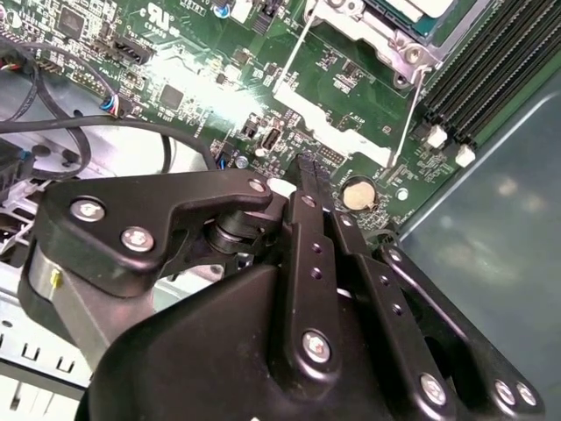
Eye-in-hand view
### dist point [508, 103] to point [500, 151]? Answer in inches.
1.0 inches.

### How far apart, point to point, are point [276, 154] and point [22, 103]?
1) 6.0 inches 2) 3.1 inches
1) 6.0 inches

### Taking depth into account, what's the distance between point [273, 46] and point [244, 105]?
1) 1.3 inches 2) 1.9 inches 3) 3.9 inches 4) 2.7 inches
1) 1.3 inches

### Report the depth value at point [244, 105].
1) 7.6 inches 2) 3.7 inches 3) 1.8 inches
1) 7.6 inches

